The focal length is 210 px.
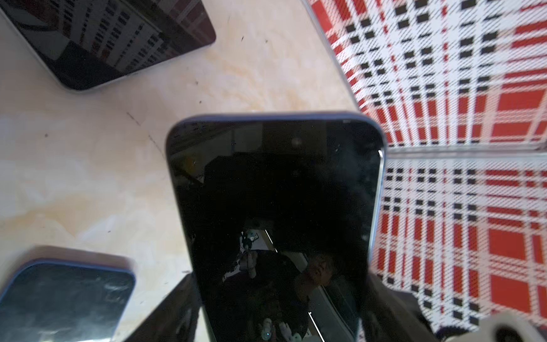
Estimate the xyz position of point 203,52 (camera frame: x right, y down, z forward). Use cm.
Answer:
(-7.7, -12.2, 23.4)

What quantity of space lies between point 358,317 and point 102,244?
193 mm

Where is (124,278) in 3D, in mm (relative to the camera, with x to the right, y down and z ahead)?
(-121, 82, 179)

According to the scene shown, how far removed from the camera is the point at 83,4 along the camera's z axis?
0.154m

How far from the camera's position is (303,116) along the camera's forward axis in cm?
7.0

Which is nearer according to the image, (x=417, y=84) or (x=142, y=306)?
(x=142, y=306)

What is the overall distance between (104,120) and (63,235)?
8.4 centimetres

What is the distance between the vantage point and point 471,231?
600 millimetres

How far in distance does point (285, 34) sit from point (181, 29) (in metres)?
0.191

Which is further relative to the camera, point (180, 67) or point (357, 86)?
point (357, 86)

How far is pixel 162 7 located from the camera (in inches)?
7.56

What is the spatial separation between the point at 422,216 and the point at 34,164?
865mm

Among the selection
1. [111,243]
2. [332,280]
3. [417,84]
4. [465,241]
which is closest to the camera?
[332,280]

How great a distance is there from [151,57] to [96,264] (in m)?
0.165

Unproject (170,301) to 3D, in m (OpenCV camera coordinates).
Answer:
(-0.036, 0.043, 0.077)

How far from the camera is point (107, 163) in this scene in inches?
6.91

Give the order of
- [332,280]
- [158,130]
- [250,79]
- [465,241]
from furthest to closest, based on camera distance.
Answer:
1. [465,241]
2. [250,79]
3. [158,130]
4. [332,280]

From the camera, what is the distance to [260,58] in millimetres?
299

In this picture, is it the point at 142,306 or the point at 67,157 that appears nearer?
the point at 67,157

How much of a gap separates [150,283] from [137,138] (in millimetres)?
126

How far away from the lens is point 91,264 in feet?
0.558

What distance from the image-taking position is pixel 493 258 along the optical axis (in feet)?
1.814

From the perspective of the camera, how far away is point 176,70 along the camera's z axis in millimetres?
212
